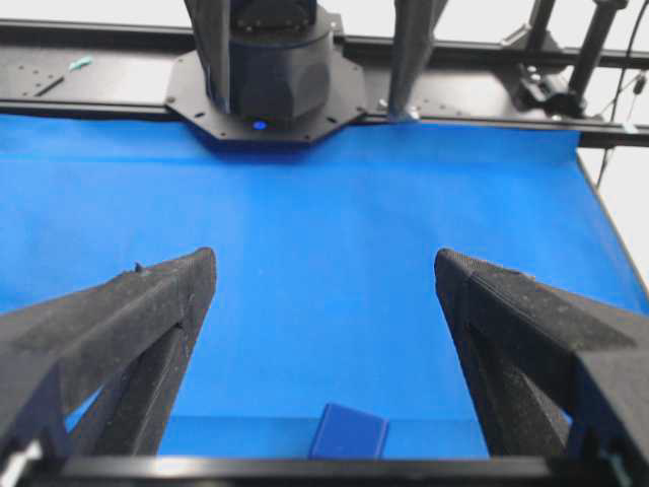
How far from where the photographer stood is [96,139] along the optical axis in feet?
1.982

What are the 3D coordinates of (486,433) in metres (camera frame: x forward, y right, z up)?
(0.130, 0.035, -0.039)

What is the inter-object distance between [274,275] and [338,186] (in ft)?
0.405

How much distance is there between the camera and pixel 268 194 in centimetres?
57.2

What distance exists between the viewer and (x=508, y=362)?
0.443 feet

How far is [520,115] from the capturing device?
69.5 centimetres

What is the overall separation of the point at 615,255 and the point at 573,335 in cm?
49.9

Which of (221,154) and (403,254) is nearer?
(403,254)

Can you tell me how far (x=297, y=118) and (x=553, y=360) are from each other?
1.766ft

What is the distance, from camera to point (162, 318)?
0.128 m

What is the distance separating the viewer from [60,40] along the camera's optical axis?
29.11 inches

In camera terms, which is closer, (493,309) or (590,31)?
(493,309)

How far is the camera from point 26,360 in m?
0.092

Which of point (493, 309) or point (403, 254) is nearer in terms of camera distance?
point (493, 309)

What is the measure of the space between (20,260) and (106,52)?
1.067 ft

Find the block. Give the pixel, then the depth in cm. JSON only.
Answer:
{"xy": [350, 433], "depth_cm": 37.7}

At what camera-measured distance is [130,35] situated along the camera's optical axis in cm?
73.9

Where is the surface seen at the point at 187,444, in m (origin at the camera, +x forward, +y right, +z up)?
(0.400, -0.078, -0.128)
